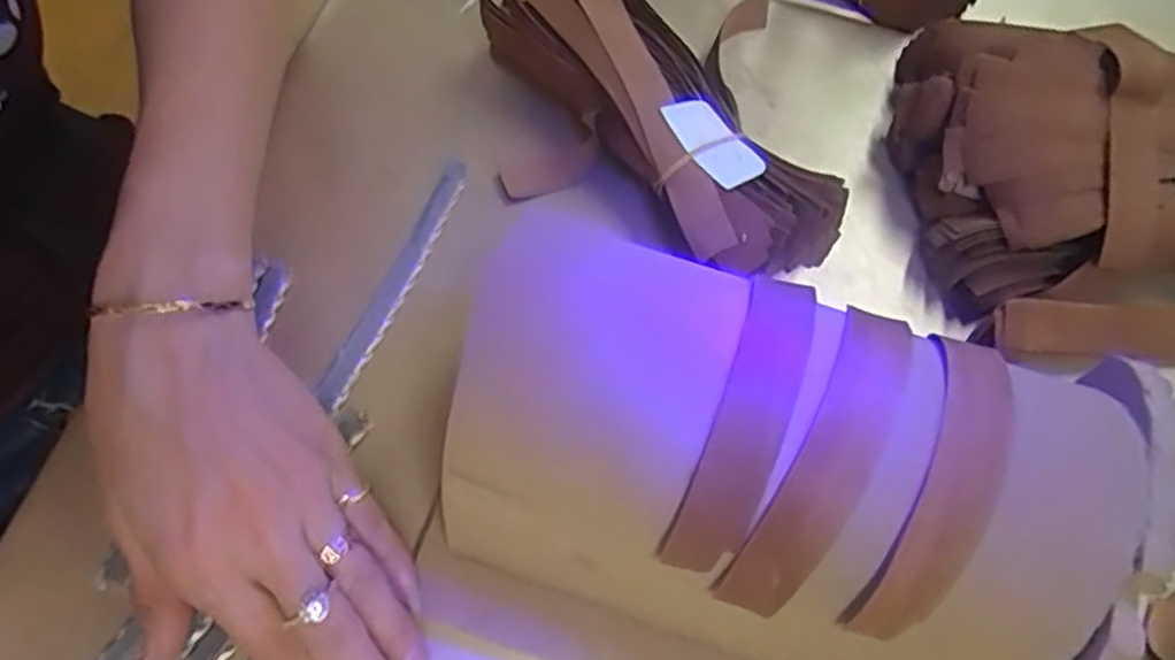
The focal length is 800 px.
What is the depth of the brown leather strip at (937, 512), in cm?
22.7
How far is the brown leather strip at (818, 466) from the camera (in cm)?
23.1
